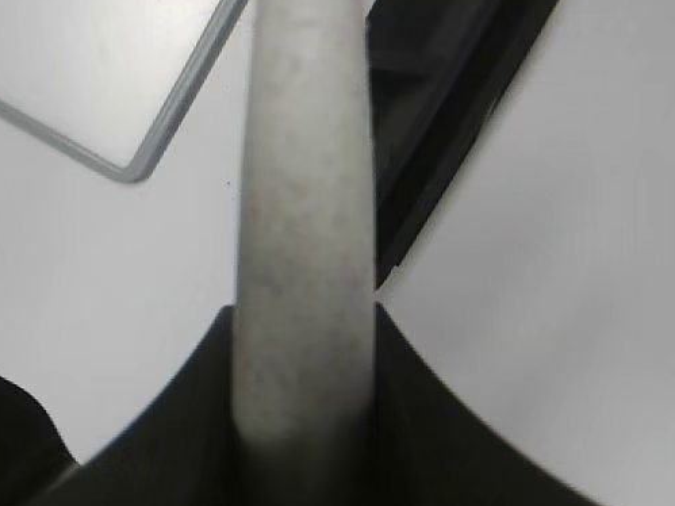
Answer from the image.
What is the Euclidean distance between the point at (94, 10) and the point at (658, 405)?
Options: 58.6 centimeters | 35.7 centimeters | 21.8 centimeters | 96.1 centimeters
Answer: 35.7 centimeters
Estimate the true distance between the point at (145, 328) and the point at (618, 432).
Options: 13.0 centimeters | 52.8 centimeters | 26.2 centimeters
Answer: 26.2 centimeters
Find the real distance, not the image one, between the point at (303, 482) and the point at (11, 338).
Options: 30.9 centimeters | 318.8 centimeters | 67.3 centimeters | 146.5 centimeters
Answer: 30.9 centimeters
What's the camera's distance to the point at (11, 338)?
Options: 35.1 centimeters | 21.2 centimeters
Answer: 35.1 centimeters
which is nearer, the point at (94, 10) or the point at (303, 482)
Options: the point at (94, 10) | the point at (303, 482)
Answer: the point at (303, 482)
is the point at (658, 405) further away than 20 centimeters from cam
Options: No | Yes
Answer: Yes
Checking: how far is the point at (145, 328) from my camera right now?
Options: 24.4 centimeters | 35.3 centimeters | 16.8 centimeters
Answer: 35.3 centimeters
